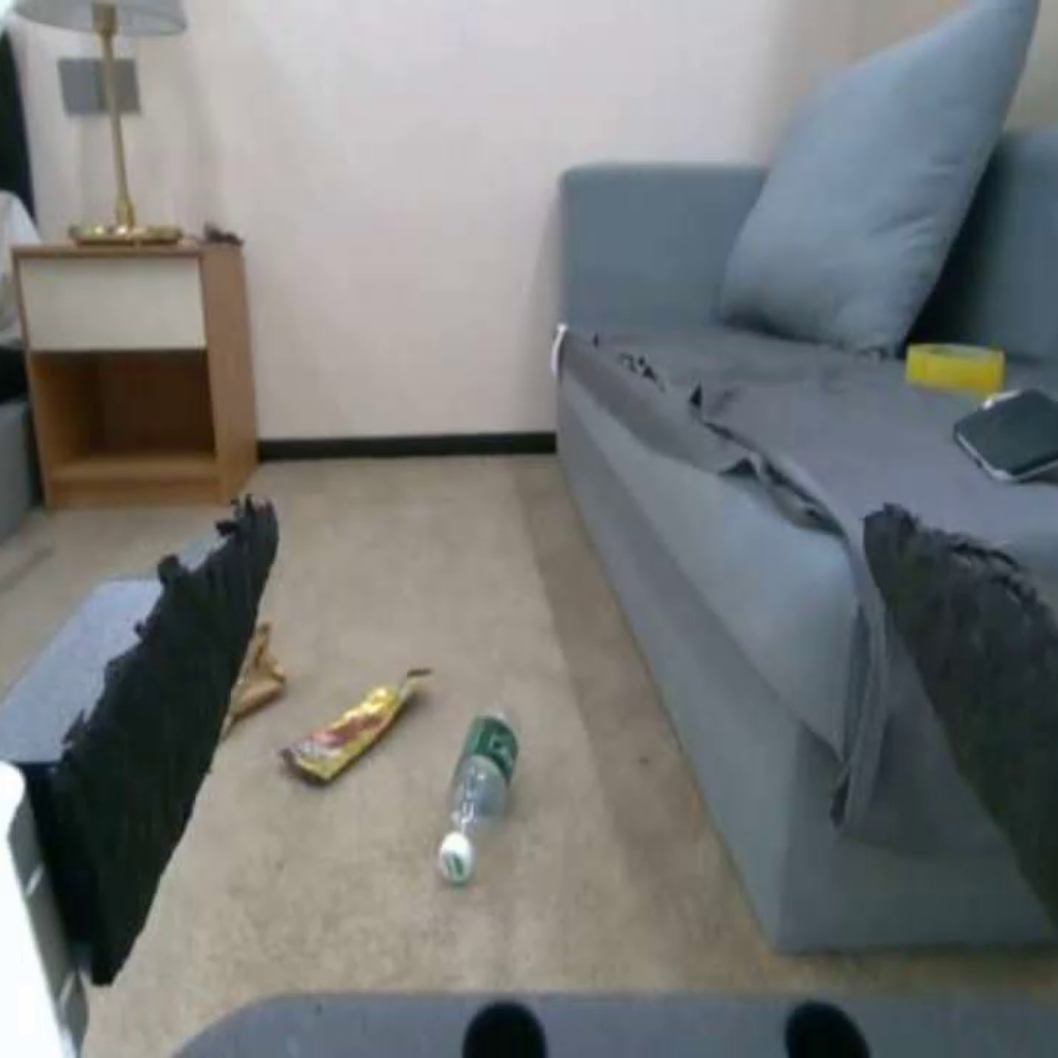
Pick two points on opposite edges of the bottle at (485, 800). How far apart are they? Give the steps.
Actual size ~ 6.4 cm
Edge pixels: (450, 792), (506, 805)
Size in pixels = sqrt((506 - 450)**2 + (805 - 792)**2) = 57 px
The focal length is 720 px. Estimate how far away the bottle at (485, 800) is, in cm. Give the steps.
Distance = focal length * actual size / size in pixels = 720 * 6.4 / 57 = 80.8 cm
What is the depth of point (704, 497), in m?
0.722
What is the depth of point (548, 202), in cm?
190.3
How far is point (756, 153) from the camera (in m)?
1.910
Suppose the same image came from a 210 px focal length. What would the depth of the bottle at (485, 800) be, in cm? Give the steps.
Distance = focal length * actual size / size in pixels = 210 * 6.4 / 57 = 23.6 cm
